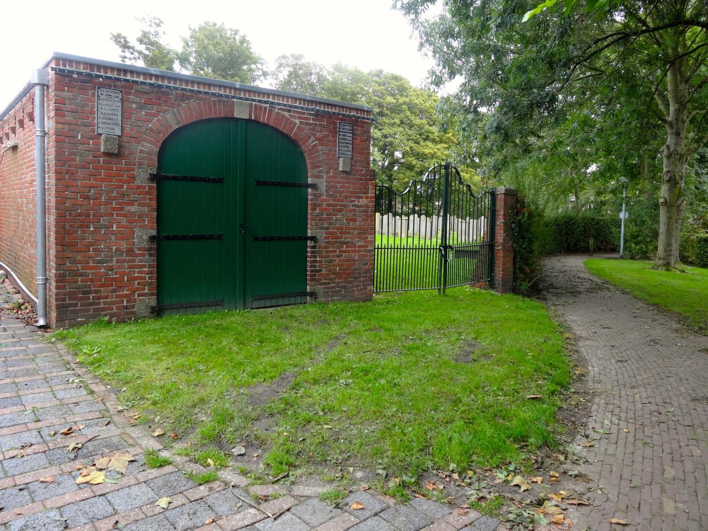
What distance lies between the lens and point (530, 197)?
11609mm

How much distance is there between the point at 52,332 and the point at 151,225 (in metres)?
1.74

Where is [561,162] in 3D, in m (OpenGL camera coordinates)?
(7.76, 3.85, -18.09)

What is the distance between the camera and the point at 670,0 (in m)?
8.95

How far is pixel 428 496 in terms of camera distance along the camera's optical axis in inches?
110

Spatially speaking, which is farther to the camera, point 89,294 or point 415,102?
point 415,102

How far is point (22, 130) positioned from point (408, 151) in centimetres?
2496

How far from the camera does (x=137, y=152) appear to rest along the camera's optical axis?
6.21 metres

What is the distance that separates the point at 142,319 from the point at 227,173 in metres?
2.31

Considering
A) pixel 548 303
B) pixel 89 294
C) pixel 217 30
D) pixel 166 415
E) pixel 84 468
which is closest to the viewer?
pixel 84 468

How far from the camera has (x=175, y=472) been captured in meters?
2.90

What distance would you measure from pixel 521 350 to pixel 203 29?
30.0 meters

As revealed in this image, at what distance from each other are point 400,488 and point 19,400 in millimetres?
3151

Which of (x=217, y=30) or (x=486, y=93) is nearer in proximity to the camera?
(x=486, y=93)

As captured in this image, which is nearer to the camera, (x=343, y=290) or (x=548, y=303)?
(x=343, y=290)

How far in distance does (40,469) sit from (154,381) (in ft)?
4.62

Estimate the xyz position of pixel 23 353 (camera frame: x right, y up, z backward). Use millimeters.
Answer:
(-3487, -925, -5109)

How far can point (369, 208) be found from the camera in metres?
8.30

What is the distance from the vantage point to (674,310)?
31.1 ft

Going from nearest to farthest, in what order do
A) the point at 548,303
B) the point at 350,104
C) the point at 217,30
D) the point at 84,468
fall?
the point at 84,468
the point at 350,104
the point at 548,303
the point at 217,30

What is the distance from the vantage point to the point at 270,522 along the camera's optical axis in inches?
98.0

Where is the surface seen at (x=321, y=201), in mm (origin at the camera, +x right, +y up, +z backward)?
(-530, 1037, -7797)

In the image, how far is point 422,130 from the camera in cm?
3162
